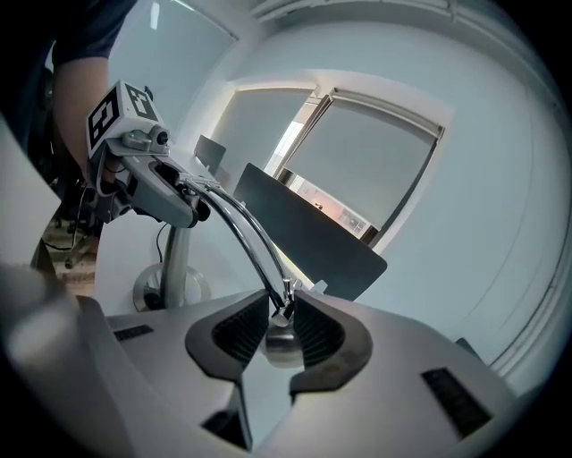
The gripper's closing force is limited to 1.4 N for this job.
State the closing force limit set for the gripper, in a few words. 1.4 N
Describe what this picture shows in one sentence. A fisheye view from a gripper shows its jaws around a shiny metal object, with a person's arm and another device with square markers at the left and a window with lowered blinds behind.
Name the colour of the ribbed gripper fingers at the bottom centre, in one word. Black
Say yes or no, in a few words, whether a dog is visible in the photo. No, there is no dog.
Distance of the point at pixel 178,260 from the lens? Give it in meters. 0.151 m
